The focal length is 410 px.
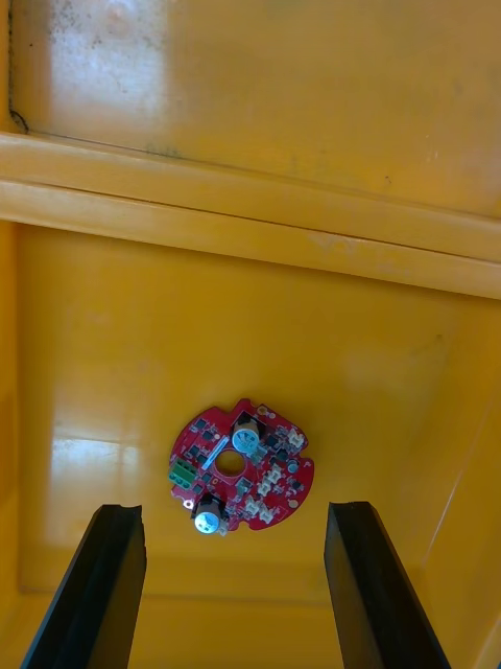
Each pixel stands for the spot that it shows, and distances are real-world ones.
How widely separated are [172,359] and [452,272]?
0.155 metres

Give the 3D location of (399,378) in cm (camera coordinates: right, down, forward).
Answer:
(10.1, 3.5, 26.0)

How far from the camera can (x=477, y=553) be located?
0.889 feet

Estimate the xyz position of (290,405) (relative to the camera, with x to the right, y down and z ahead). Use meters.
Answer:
(0.032, 0.051, 0.260)

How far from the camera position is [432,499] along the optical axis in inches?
11.61

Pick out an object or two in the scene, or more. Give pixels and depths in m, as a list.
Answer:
- circuit board (239, 480): 0.264 m

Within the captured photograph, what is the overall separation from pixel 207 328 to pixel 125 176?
0.357 feet

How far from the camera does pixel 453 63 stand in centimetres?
20.4

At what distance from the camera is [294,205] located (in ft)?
0.519

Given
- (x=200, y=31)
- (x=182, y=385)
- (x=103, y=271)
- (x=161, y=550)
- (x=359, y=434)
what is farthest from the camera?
(x=161, y=550)

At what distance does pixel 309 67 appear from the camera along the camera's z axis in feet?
0.656

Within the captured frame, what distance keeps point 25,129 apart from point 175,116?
2.92 inches

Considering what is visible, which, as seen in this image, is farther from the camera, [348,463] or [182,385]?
[348,463]

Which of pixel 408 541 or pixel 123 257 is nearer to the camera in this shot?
pixel 123 257

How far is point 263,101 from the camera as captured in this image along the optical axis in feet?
0.667

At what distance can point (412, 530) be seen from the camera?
30.3cm

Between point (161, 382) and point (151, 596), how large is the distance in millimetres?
181

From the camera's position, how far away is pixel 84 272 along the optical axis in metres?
0.225
